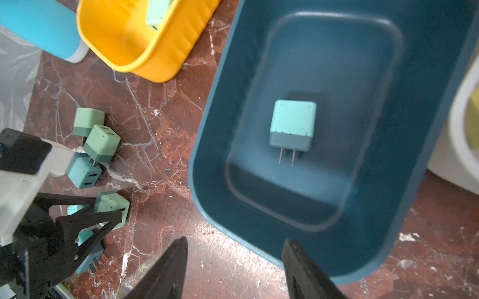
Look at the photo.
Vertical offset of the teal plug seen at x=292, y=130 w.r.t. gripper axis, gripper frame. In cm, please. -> up: 3.0
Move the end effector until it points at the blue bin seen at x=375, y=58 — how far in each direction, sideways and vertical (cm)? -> right: 14.0 and up: 9.0
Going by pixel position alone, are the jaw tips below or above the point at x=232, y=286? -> above
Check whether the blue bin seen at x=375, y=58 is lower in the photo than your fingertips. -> no
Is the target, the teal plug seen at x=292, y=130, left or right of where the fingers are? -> right
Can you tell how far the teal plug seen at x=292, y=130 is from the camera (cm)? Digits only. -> 16.7
